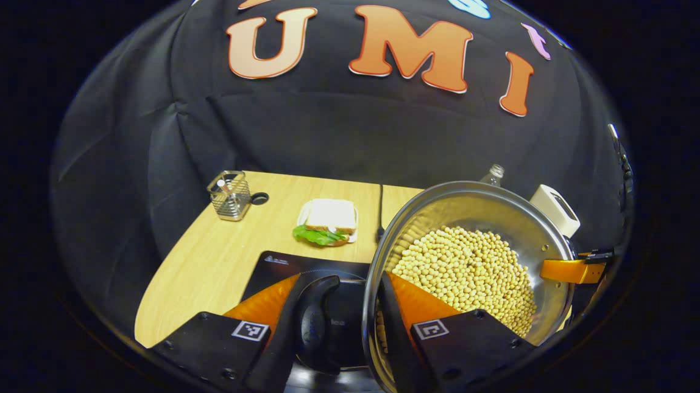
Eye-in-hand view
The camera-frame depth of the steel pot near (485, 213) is 21 cm.
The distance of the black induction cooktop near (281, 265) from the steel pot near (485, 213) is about 34 cm.
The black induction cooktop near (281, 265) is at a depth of 32 cm.
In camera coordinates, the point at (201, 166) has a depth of 54 cm.
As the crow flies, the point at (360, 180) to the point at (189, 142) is 61 cm.
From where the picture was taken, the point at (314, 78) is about 39 cm away.
